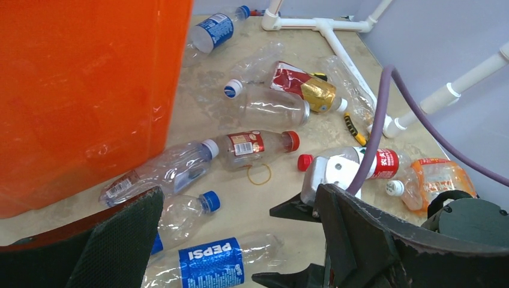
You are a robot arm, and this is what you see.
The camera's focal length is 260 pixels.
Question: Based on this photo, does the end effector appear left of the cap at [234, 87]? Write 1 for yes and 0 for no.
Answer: 0

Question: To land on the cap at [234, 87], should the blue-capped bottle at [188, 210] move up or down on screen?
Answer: up

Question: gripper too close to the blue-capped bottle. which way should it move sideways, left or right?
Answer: right

